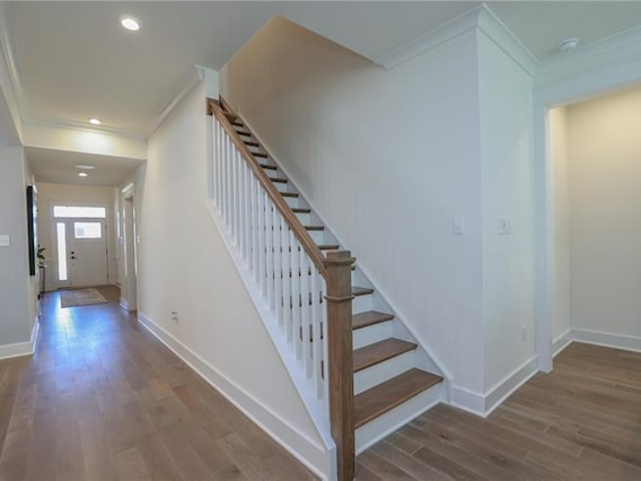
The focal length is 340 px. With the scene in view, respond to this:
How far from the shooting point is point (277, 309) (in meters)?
2.17

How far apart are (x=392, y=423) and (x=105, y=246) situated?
10517 millimetres

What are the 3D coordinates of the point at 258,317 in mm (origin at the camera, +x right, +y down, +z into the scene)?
(-402, 509, 2272)

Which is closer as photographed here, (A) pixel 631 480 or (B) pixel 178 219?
(A) pixel 631 480

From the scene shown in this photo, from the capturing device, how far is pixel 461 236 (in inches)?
91.3

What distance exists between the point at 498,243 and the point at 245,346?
195cm

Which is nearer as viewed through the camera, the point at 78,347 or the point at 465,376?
the point at 465,376

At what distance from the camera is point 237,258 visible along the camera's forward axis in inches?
101

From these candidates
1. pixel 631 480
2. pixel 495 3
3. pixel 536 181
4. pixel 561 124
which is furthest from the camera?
pixel 561 124

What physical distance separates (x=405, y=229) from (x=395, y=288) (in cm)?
49

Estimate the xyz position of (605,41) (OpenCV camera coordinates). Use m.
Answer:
(2.07, -1.45, 2.41)

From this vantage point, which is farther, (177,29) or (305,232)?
(177,29)

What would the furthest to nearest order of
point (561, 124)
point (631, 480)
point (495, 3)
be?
1. point (561, 124)
2. point (495, 3)
3. point (631, 480)

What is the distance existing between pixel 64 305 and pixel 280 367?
688 centimetres

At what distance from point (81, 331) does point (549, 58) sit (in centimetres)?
617

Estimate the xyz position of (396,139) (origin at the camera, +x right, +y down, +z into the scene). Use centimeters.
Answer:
(61, -80, 269)

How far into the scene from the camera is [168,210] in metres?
3.91

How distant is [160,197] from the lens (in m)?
4.19

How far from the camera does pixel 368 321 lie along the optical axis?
2.59 metres

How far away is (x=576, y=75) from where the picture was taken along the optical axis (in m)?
2.62

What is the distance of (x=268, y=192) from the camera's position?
7.25 ft

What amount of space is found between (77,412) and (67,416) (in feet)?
0.19

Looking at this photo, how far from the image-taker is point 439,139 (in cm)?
241
